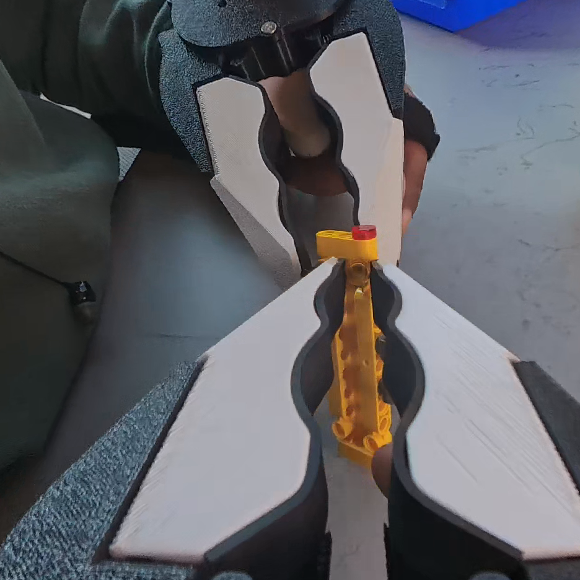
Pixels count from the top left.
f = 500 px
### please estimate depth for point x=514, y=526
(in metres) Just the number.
0.061

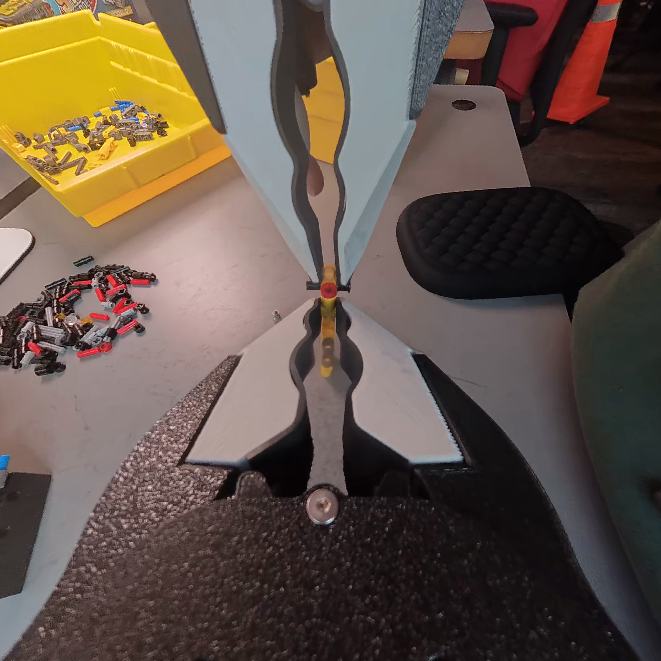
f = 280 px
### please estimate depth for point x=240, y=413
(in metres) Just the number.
0.075

